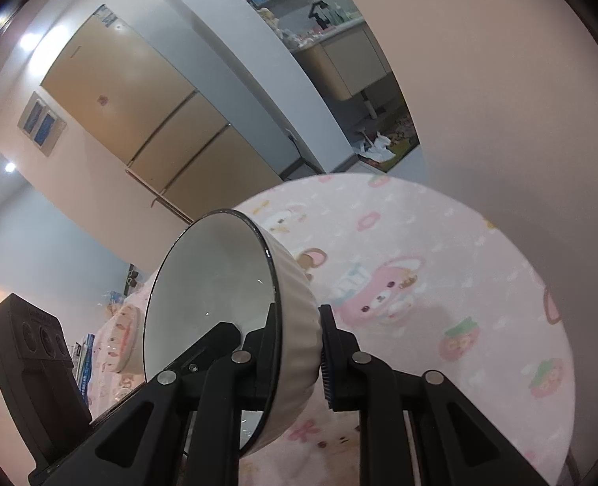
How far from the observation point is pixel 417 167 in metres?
1.188

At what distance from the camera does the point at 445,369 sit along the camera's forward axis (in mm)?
131

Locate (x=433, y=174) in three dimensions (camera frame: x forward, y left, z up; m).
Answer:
(0.393, -0.254, 0.130)

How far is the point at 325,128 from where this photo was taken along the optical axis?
4.262 ft

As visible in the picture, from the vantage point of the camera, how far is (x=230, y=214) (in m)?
0.120

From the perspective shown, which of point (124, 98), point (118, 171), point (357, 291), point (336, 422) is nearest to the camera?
point (336, 422)

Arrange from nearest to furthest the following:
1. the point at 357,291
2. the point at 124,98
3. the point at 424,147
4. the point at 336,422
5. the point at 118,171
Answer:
the point at 336,422 < the point at 357,291 < the point at 424,147 < the point at 124,98 < the point at 118,171

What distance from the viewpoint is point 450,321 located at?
149 mm

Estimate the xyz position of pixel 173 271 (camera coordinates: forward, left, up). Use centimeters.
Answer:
(13.2, 7.6, -1.7)

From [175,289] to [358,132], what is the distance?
1834mm

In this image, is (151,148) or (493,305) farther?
(151,148)

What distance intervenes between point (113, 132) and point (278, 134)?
45.14 inches

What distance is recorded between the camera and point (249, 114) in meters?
1.496

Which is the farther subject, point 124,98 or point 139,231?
point 139,231

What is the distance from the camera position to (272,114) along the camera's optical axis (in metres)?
1.433

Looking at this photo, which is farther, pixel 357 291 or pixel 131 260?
pixel 131 260

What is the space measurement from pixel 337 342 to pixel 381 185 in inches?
8.84

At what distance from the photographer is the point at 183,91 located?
860mm

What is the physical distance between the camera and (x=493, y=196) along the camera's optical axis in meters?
0.260

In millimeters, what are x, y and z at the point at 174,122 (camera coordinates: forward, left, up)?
(931, 582, 569)

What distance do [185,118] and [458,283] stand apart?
1193mm

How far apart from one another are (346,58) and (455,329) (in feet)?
4.685

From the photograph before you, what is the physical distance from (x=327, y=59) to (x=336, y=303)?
1336mm
